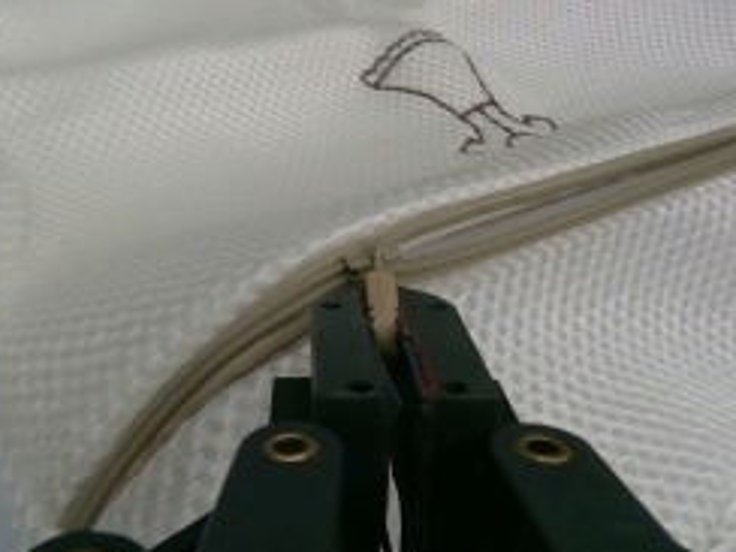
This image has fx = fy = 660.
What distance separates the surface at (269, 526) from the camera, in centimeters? approximately 6.0 cm
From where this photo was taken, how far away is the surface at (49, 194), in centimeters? approximately 19.5 cm
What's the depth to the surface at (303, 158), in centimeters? approximately 23.4 cm
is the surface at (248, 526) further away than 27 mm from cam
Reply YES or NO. YES
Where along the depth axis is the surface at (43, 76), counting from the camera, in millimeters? approximately 220 mm
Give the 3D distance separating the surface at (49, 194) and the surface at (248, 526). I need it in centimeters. approximately 16.9 cm
